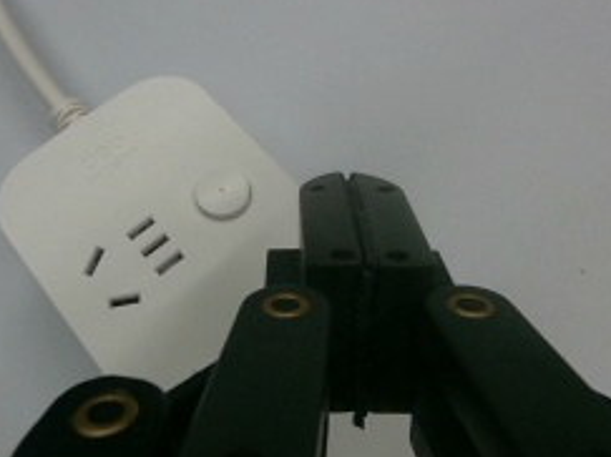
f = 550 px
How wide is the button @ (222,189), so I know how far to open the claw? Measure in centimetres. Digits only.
1.4

